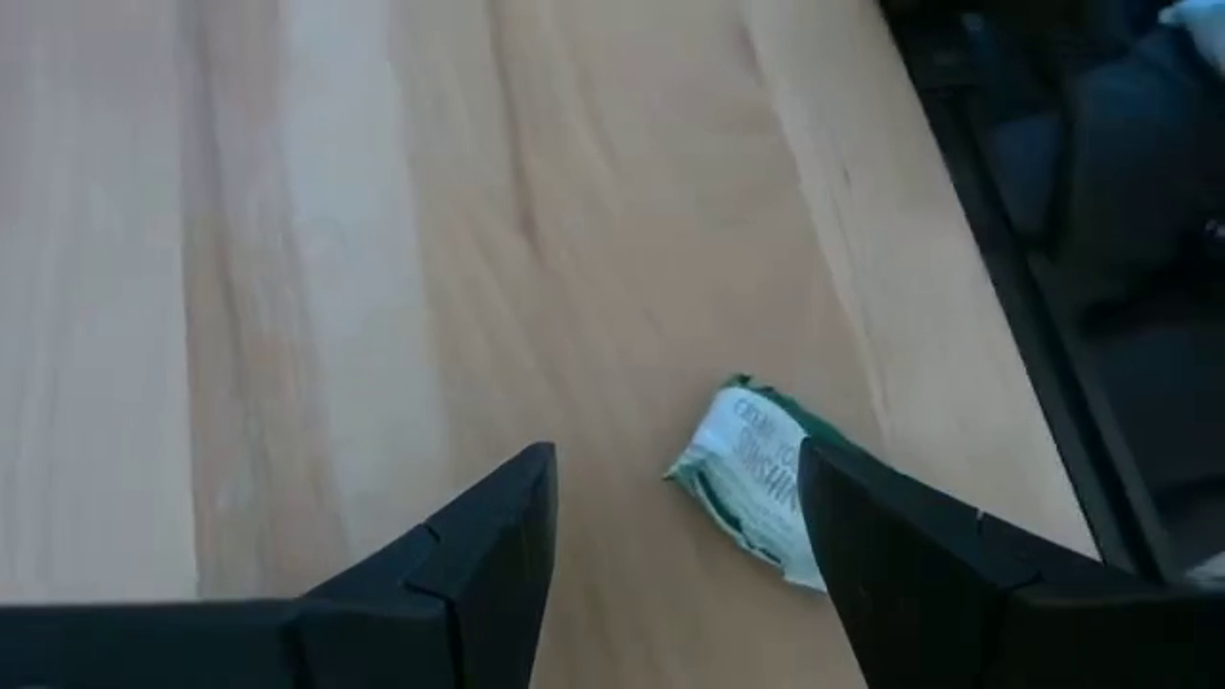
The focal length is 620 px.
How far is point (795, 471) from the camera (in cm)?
13.2
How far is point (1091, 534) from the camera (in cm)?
15.0
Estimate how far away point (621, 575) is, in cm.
12.6
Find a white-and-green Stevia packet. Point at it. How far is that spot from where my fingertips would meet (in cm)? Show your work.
Where the fingertips would meet: pixel (675, 459), depth ≈ 11.0 cm
White-and-green Stevia packet: pixel (734, 469), depth ≈ 13.1 cm
Forward = object depth - fingertip depth = 13.1 - 11.0 = 2.1 cm
Right of the fingertips ≈ 1.5 cm
Down from the fingertips ≈ 0.6 cm
Straight-line distance = sqrt(forward^2 + right^2 + down^2) = sqrt(2.1^2 + 1.5^2 + 0.6^2) = 2.6 cm
